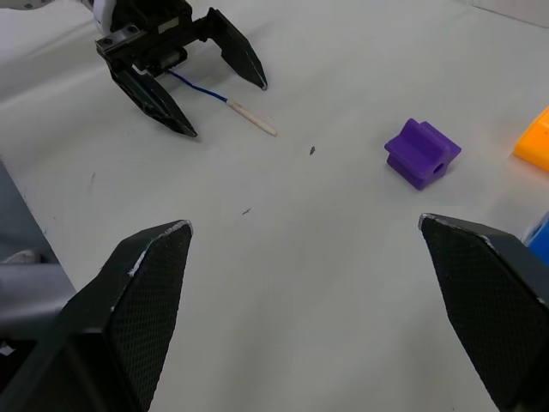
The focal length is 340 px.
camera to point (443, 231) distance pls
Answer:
9.0 cm.
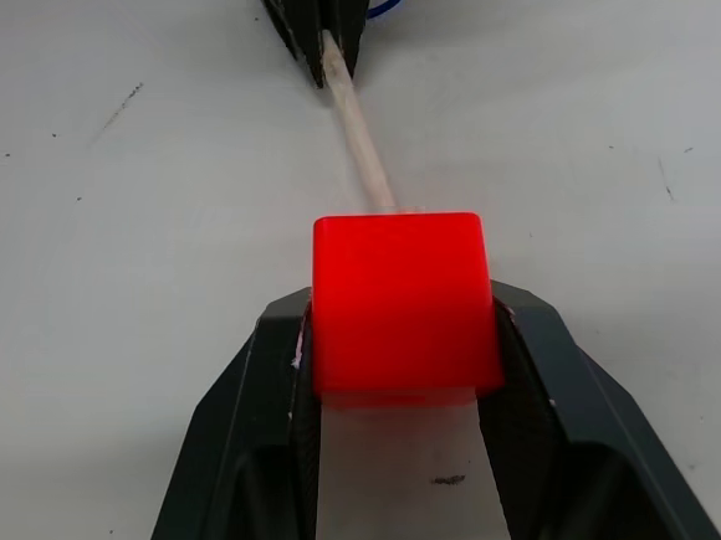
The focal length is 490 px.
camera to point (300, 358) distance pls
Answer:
6.9 cm.
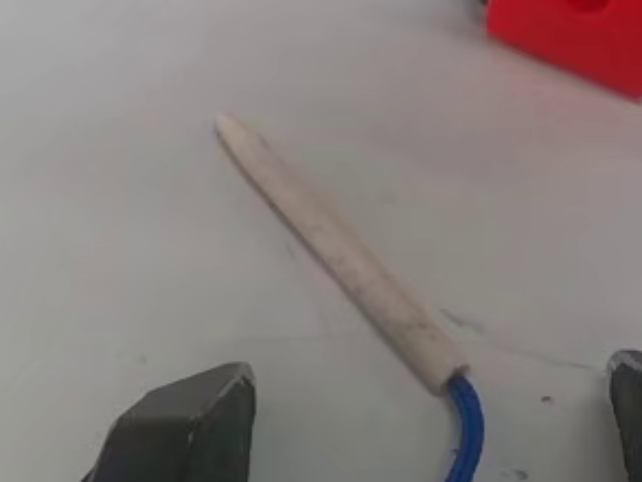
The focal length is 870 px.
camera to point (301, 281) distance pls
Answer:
11.6 cm.
